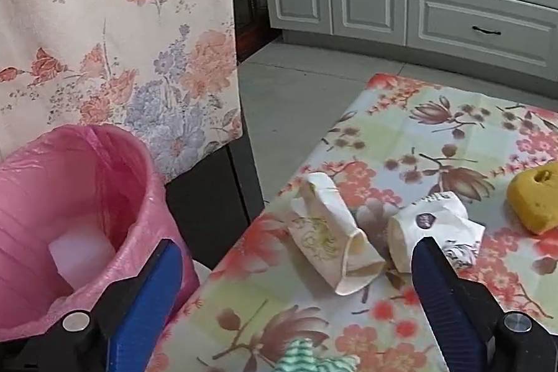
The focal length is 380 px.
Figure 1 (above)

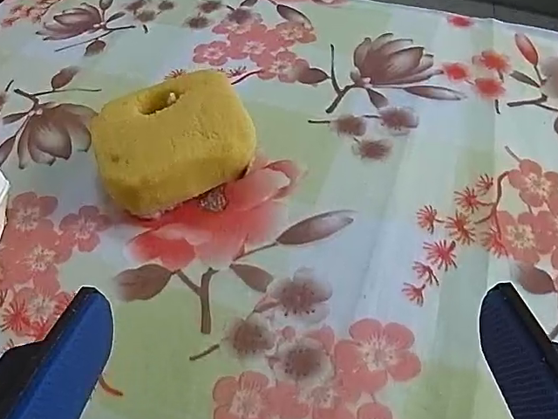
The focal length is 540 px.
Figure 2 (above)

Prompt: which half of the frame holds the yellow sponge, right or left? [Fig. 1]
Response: right

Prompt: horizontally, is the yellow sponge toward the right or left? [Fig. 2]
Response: left

